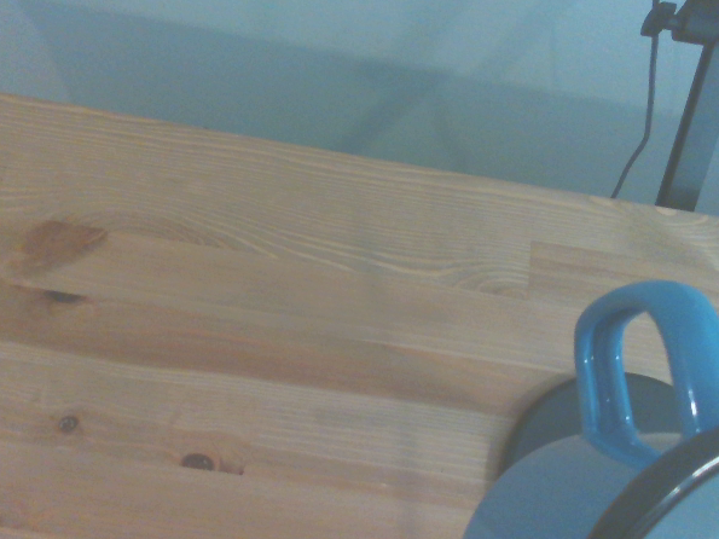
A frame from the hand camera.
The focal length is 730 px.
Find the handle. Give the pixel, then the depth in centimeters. (644, 359), 48.6 cm
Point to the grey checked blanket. I don't see any grey checked blanket in this image.
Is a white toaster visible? no
